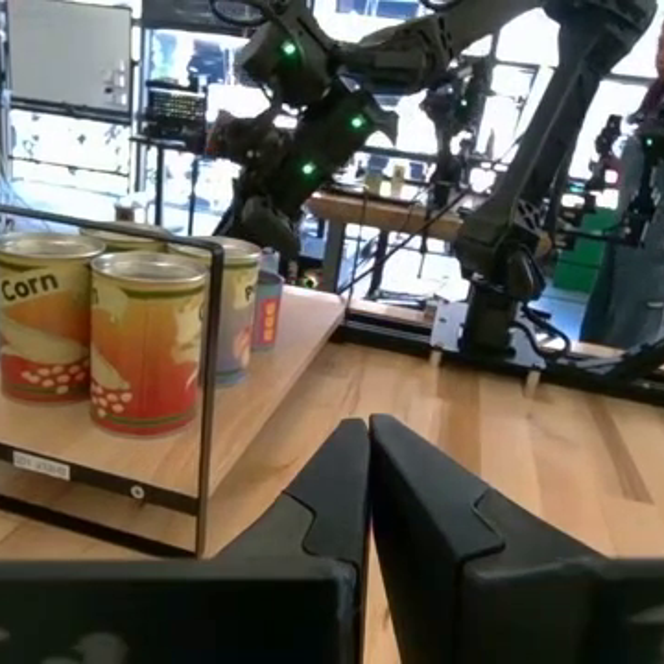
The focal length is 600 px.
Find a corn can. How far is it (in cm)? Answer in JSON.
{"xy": [240, 270], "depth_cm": 41.5}
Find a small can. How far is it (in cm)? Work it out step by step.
Position in the image: (39, 259)
Opposite edges: (47, 233), (47, 403)
Size in the image = 403 − 233 = 170 px
Real size ≈ 10.8 cm
Distance = focal length × real size / size in the image = 600 × 10.8 / 170 = 38.1 cm
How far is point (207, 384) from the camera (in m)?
0.288
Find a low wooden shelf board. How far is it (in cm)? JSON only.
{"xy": [52, 432], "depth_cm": 35.5}
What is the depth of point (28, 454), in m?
0.335
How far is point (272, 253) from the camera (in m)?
0.523
